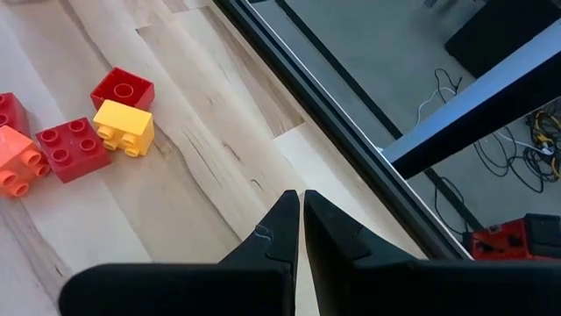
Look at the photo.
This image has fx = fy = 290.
Estimate how far from the lens the spot at pixel (507, 75) is.
(A) 37.4 cm
(B) 79.4 cm
(C) 168.5 cm
(D) 357.5 cm
Answer: B
Estimate how far from the lens the spot at pixel (95, 71) is.
(A) 41.3 cm
(B) 23.7 cm
(C) 13.6 cm
Answer: B
Estimate how far from the lens the spot at pixel (351, 178) is.
(A) 10.5 cm
(B) 16.8 cm
(C) 6.6 cm
(D) 26.8 cm
Answer: D
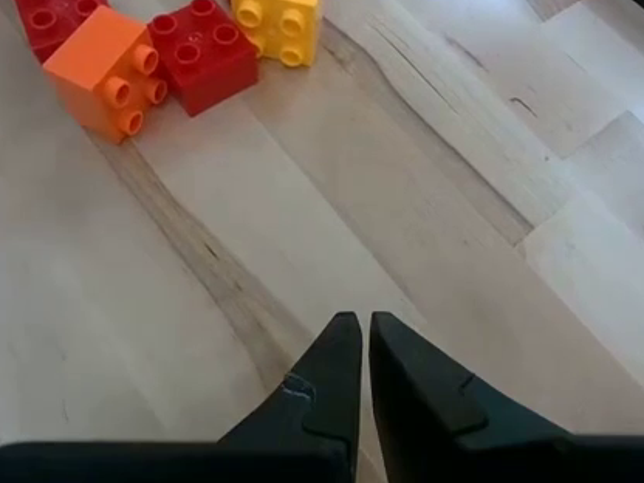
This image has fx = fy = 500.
Estimate how far from the lens the spot at pixel (389, 73) is.
(A) 38.7 cm
(B) 21.2 cm
(C) 11.6 cm
(D) 70.6 cm
Answer: B
Estimate how far from the lens the spot at pixel (511, 262) is.
(A) 61.9 cm
(B) 18.2 cm
(C) 114.2 cm
(D) 33.6 cm
Answer: B
Estimate how far from the lens the spot at pixel (113, 68) is.
(A) 58.1 cm
(B) 16.6 cm
(C) 31.1 cm
Answer: B
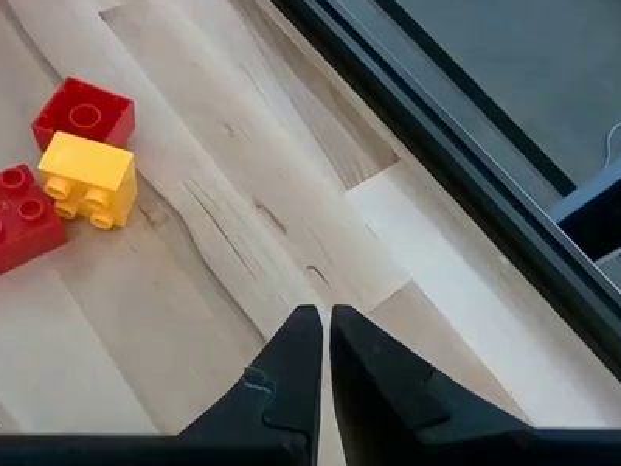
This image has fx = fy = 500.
Estimate how far from the lens the spot at pixel (83, 27) is.
(A) 26.8 cm
(B) 16.0 cm
Answer: A
Estimate how far from the lens the spot at pixel (10, 302) is.
(A) 13.2 cm
(B) 19.4 cm
Answer: B
Estimate how far from the lens the spot at pixel (67, 34) is.
(A) 16.7 cm
(B) 26.3 cm
Answer: B
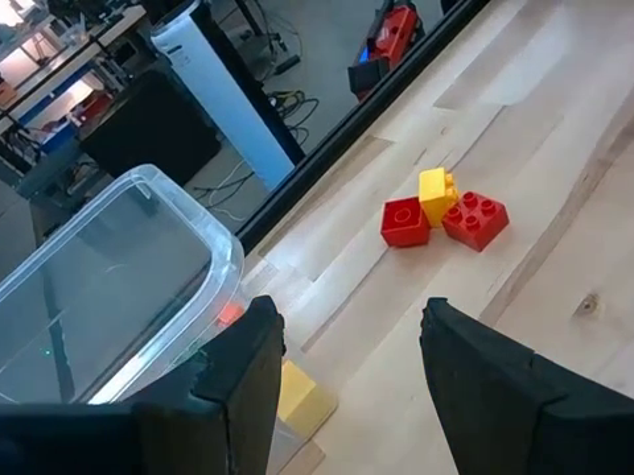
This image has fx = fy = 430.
Estimate how far from the lens the spot at pixel (278, 380) is.
(A) 9.5 cm
(B) 1.7 cm
(C) 5.4 cm
(D) 3.0 cm
Answer: A
Estimate how far from the lens the spot at pixel (565, 38) is.
(A) 20.2 cm
(B) 40.0 cm
(C) 10.2 cm
Answer: B
Estimate how far from the lens the spot at pixel (167, 317) is.
(A) 23.9 cm
(B) 39.1 cm
Answer: B
